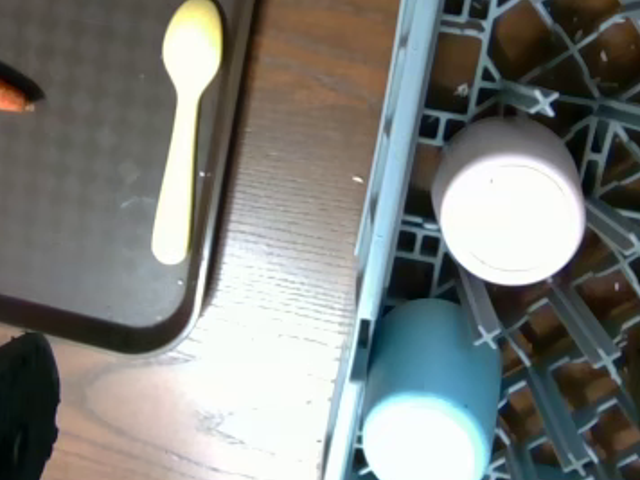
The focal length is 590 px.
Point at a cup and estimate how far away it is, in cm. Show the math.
Position in the image: (435, 374)
Edges: (366, 392), (498, 401)
Span in the image = √((498 − 366)² + (401 − 392)²) = 132 px
Actual span ≈ 6.5 cm
Distance = focal length × actual span ÷ span in the image = 590 × 6.5 ÷ 132 = 29.1 cm
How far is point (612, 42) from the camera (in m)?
0.309
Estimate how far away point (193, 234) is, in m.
0.360
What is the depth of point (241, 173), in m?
0.351
